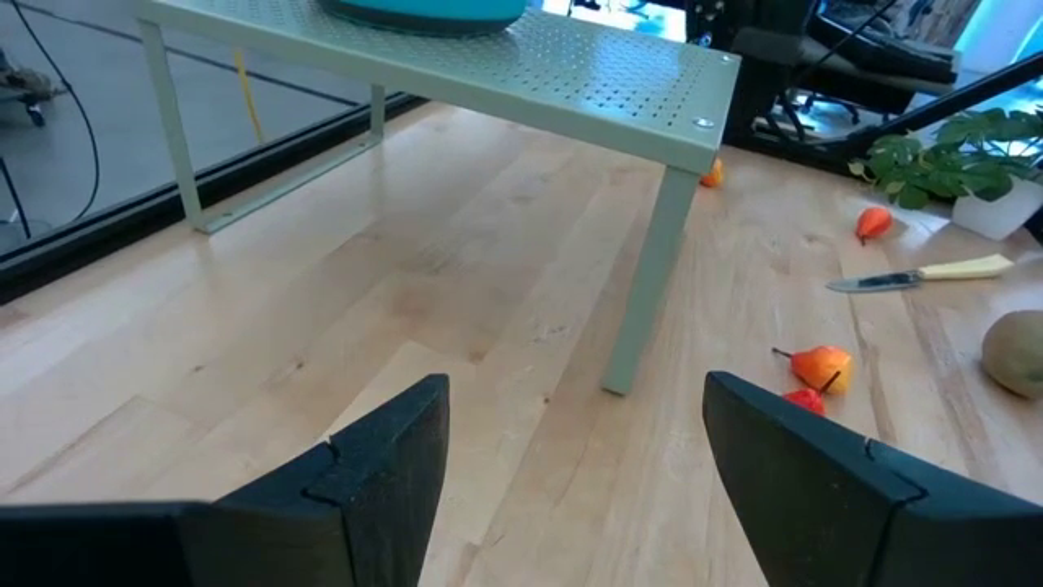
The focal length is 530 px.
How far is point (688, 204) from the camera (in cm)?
22.7
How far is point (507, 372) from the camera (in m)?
0.31
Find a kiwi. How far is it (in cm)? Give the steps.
Pixel: (1012, 344)
Endpoints: (1012, 313), (1012, 390)
Apparent size = 390 - 313 = 77 px
Real size ≈ 5.5 cm
Depth = focal length * real size / apparent size = 530 * 5.5 / 77 = 37.9 cm
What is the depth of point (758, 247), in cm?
47.7
